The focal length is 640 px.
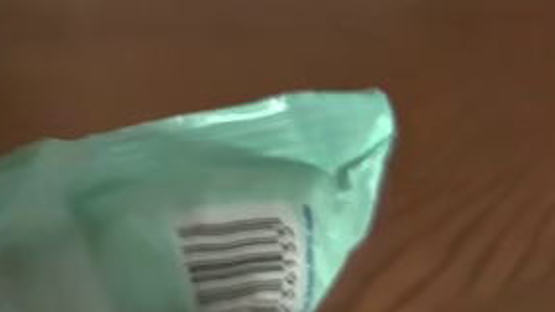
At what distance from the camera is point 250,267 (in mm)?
79

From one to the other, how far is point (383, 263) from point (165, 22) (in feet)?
0.622

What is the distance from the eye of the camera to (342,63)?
0.431 m

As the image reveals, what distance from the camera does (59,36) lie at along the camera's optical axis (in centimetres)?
30.6

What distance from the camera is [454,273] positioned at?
433mm

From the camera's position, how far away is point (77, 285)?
0.070 m

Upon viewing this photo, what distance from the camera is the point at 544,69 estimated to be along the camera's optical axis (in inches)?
23.08

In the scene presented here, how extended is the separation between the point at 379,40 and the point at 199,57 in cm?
15.6

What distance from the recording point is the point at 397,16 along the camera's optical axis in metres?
0.485

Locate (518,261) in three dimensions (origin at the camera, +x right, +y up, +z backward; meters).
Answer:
(0.160, -0.072, -0.478)

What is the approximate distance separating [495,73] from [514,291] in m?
0.170

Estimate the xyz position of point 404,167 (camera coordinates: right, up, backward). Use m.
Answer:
(0.078, -0.007, -0.436)

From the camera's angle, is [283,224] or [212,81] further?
[212,81]

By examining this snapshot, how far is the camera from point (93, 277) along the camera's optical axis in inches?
2.78

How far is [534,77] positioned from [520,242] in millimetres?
156

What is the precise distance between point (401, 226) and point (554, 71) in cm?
26.4

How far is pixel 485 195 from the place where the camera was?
1.570ft

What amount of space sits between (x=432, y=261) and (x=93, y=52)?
0.246 metres

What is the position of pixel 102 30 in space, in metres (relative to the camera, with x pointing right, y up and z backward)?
(-0.092, 0.066, -0.324)
